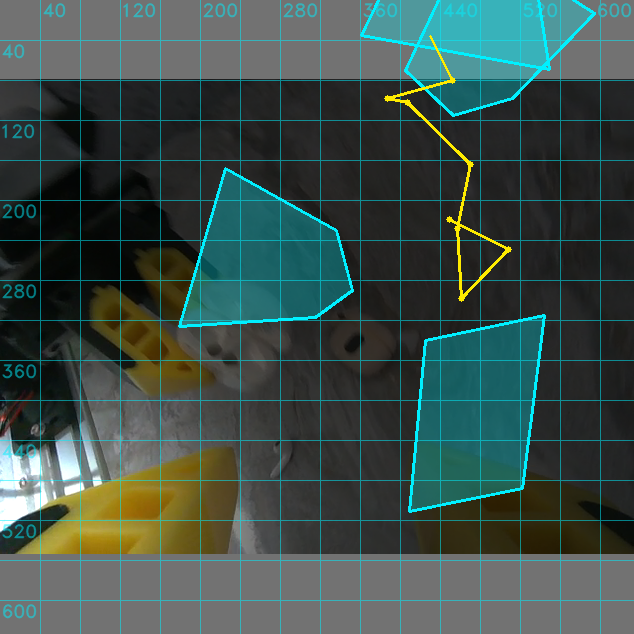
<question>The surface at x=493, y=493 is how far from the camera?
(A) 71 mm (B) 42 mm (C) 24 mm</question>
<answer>A</answer>
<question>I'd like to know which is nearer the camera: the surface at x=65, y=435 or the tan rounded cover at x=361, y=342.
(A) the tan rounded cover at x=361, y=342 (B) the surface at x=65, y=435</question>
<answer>A</answer>
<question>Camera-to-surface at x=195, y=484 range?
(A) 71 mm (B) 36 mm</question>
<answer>A</answer>
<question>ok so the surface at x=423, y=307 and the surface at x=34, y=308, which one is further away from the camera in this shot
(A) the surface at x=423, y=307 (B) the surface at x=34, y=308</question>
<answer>A</answer>
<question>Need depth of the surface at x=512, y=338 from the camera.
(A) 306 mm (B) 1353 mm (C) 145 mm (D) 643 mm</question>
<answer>A</answer>
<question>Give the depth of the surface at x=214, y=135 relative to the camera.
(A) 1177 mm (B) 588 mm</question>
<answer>B</answer>
